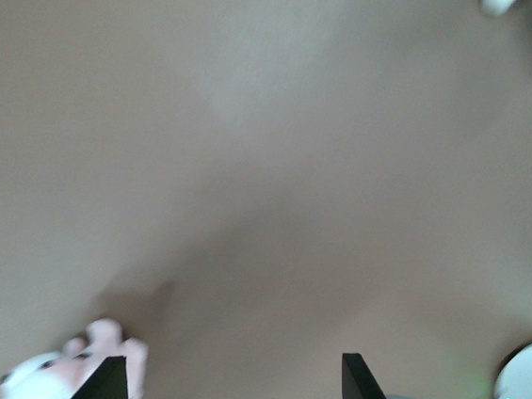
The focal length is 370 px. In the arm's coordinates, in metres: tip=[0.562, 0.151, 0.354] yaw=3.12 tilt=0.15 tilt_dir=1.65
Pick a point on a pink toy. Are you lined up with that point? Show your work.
Pink toy: at (45, 380)
Spot straight below the gripper: (243, 203)
Offset right in the picture ≈ -0.228 m
Offset up in the picture ≈ -0.172 m
Picture right, in the arm's axes = (cos(yaw), sin(yaw)) = (cos(3.12), sin(3.12)) = (-1.000, 0.022)
Picture up, in the arm's axes = (-sin(yaw), cos(yaw)) = (-0.022, -1.000)
Move = offset right × picture right + offset up × picture up = -0.228 × (-1.000, 0.022) + (-0.172) × (-0.022, -1.000) = (0.232, 0.167) m
Goal = tip + move = (0.562, 0.151) + (0.232, 0.167) = (0.794, 0.318) m
Length of the move = √(0.232² + 0.167²) = 0.286 m
Lined up (within 0.02 m)? 0.286 ≥ 0.02, so no
